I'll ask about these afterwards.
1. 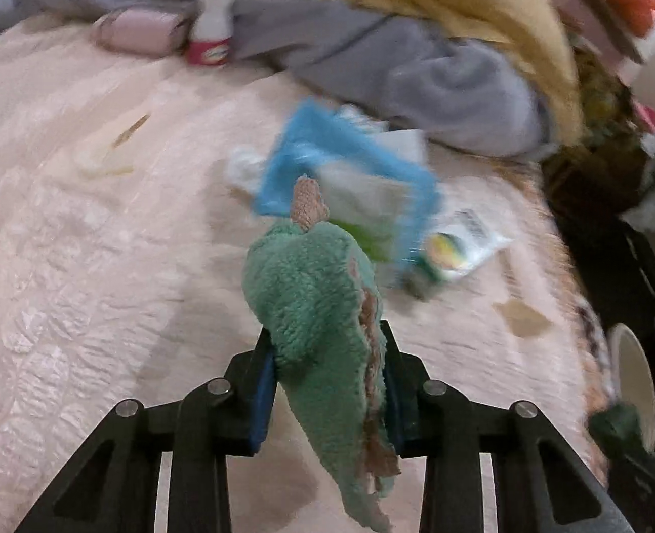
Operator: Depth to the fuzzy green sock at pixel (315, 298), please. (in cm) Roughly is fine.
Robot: The camera is 10cm from the fuzzy green sock at pixel (315, 298).
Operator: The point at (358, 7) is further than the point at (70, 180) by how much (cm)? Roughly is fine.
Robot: That's about 8cm.
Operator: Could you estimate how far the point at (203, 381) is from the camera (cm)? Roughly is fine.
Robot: It's about 15cm away.
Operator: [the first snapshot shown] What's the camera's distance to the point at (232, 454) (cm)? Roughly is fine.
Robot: The point at (232, 454) sits about 6cm away.
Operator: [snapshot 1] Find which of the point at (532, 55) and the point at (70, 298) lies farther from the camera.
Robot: Looks like the point at (532, 55).
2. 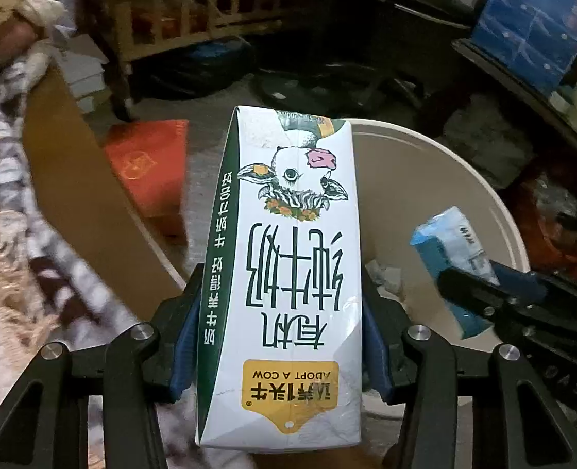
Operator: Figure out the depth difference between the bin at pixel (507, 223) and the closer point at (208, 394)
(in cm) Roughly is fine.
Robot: It's 18cm deeper.
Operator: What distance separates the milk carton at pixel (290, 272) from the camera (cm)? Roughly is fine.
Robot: Roughly 9cm.
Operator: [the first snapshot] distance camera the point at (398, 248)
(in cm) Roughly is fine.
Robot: Depth: 18cm.
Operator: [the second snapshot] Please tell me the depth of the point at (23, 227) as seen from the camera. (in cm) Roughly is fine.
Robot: Estimated at 16cm.
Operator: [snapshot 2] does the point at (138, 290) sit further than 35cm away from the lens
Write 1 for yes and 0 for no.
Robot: 0
